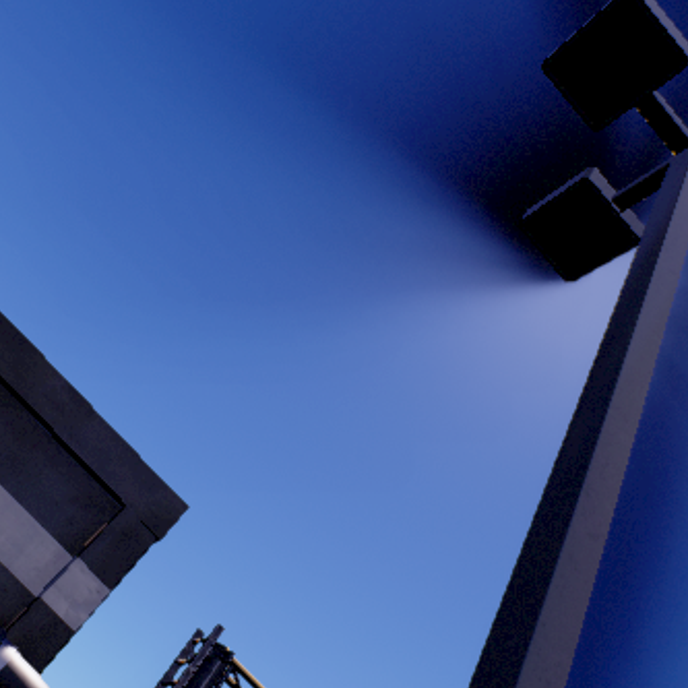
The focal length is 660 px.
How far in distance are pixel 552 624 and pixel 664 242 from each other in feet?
8.61

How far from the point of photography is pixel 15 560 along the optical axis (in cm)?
1121

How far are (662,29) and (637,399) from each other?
305 centimetres

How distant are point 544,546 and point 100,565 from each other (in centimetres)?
1163

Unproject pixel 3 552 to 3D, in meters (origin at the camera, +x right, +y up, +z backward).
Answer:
(-6.31, -3.90, -11.13)

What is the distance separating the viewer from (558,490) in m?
2.60

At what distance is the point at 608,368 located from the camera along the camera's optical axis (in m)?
3.18

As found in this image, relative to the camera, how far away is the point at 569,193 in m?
5.72

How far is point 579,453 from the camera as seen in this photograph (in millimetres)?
2727

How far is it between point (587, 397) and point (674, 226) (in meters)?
1.69

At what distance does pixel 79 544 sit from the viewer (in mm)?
12099

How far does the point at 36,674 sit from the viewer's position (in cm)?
967

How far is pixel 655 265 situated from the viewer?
3833 millimetres

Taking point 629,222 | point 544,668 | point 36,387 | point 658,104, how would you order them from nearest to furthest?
point 544,668, point 658,104, point 629,222, point 36,387

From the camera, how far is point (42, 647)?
10687mm

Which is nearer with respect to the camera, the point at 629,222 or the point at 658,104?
the point at 658,104

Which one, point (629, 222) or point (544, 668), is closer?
point (544, 668)

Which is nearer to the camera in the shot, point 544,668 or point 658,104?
point 544,668

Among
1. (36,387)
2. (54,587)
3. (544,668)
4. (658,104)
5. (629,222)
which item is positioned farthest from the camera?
(36,387)

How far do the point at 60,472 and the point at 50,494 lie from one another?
52 cm

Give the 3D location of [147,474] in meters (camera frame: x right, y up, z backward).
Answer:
(-4.21, -2.82, -13.41)

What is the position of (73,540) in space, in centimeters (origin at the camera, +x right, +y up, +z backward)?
(-533, -390, -1206)

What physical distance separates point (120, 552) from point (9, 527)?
2.20 m
